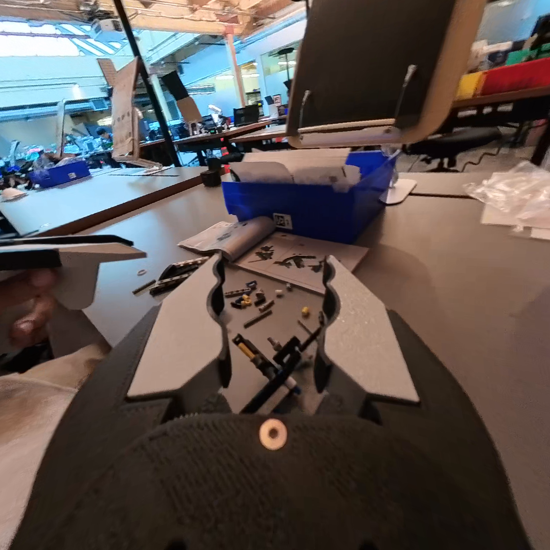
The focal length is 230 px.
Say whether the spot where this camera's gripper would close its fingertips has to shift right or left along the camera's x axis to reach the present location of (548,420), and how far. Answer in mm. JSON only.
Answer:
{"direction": "right", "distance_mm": 187}

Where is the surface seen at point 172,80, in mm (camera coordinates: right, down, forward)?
(-1065, -2016, 2393)

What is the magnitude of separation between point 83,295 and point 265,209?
0.321m

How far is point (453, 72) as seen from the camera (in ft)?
1.124

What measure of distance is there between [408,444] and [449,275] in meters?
0.307

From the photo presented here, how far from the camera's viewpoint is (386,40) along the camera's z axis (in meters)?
0.393

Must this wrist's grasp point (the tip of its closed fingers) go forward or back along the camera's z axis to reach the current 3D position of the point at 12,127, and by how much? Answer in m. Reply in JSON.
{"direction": "forward", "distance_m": 4.176}

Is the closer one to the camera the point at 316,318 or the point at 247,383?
the point at 247,383

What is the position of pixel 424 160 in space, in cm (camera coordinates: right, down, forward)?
(127.4, -97.6, 196.8)

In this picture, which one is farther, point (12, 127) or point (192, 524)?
point (12, 127)

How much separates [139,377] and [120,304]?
35.9 centimetres

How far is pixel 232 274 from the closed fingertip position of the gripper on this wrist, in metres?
0.233

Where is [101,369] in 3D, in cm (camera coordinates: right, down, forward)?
(-5.0, 2.8, 6.7)

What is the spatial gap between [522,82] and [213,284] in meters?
1.876

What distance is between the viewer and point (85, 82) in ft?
15.669

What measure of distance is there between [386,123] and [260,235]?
0.968ft

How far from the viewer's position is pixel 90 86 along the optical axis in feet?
15.910

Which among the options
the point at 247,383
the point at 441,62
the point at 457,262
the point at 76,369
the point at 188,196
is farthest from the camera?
the point at 188,196

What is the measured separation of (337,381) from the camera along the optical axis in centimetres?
7.0

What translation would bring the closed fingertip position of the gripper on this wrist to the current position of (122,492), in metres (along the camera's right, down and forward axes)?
(-0.028, 0.054, -0.111)

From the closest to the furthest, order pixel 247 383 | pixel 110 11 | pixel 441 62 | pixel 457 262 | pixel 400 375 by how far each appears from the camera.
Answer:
pixel 400 375
pixel 247 383
pixel 457 262
pixel 441 62
pixel 110 11

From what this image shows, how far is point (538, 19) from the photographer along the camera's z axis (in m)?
1.344

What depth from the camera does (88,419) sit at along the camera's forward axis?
0.183 feet

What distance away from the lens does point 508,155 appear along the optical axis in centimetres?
269.0

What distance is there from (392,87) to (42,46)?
23.060 feet

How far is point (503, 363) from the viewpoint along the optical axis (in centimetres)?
19.3

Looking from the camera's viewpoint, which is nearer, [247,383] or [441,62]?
[247,383]
